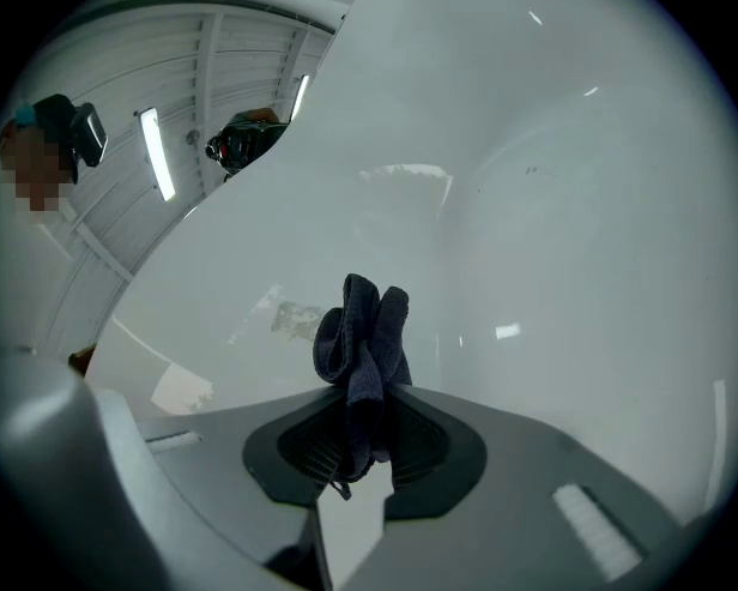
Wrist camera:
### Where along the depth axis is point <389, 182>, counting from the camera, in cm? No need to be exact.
36 centimeters

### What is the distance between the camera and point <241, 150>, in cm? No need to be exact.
85 centimeters

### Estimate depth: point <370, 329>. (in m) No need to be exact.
0.11 meters

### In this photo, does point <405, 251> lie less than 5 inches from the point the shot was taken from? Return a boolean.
False

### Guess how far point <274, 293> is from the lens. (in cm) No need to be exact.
21 centimeters

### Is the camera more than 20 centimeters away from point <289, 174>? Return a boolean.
True

